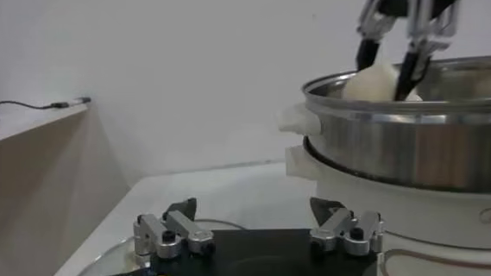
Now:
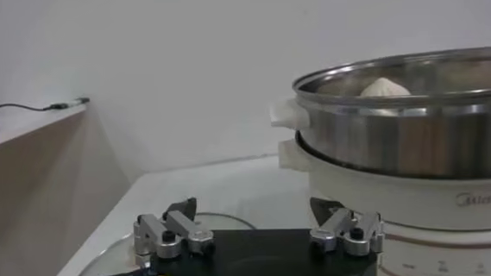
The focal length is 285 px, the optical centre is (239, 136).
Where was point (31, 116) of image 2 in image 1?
[30, 114]
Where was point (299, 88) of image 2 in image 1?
[309, 91]
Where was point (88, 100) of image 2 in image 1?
[89, 100]
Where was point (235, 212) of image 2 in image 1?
[236, 220]
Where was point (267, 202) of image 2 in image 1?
[271, 210]
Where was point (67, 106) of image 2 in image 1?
[68, 105]
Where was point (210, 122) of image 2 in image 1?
[213, 125]
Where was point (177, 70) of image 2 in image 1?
[181, 72]
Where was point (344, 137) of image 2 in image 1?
[358, 144]
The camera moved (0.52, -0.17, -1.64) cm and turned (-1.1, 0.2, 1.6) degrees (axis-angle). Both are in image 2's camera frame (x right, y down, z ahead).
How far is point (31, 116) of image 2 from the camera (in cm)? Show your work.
Match in image 1: (30, 114)
Lens distortion: small
With the camera's turn undone = (30, 114) rotated by (1.1, -0.2, -1.6) degrees = (28, 114)
Shift in x = 28 - 31 = -3 px, too small to triangulate
Estimated depth ≈ 59.7 cm
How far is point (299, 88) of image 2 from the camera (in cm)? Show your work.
Match in image 1: (309, 91)
Lens distortion: small
With the camera's turn undone = (309, 91) rotated by (1.1, -0.2, -1.6) degrees = (307, 83)
Shift in x = 307 - 299 = 8 px, too small to triangulate
Estimated depth ≈ 37.7 cm
